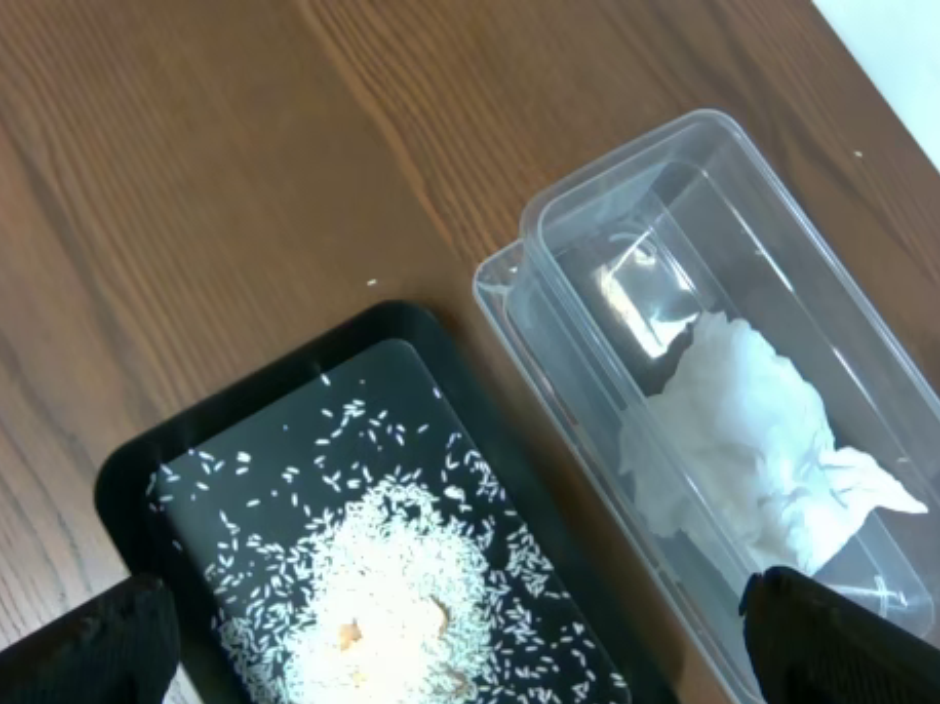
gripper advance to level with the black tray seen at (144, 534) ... 0.198 m.
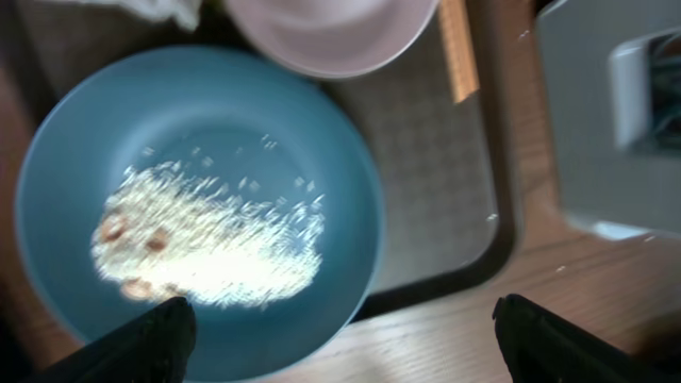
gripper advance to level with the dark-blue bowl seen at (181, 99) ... 0.155 m.
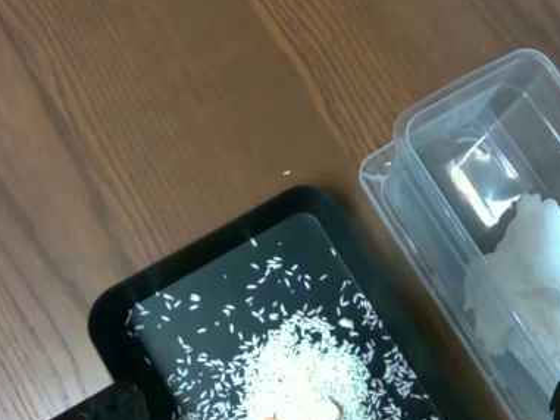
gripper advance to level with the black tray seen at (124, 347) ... 0.202 m.
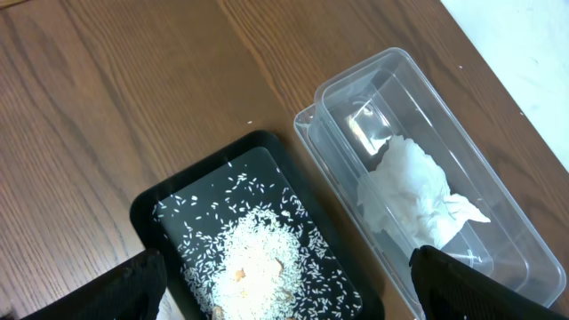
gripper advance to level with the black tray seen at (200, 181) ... 0.248 m.
